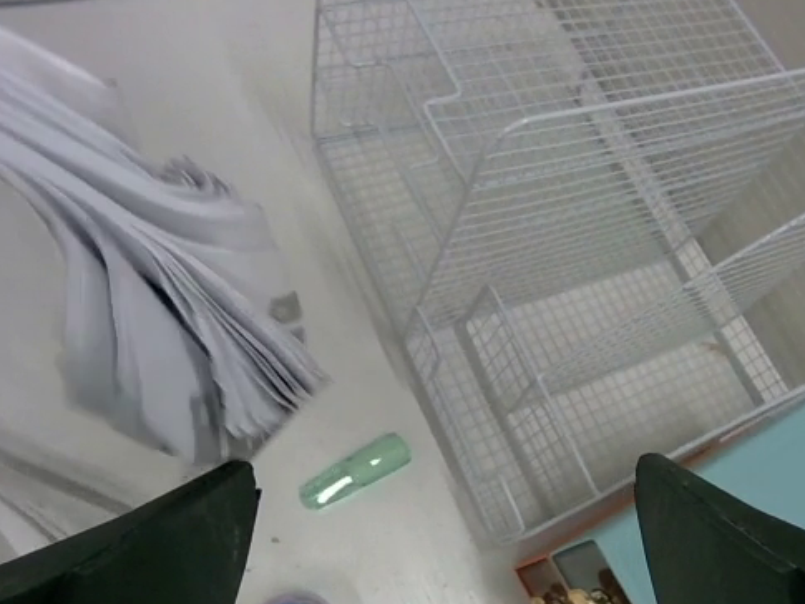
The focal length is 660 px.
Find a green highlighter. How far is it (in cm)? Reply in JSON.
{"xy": [385, 457], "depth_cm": 49.3}
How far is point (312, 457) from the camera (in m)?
0.492
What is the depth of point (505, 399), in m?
0.551
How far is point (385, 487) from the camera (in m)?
0.497
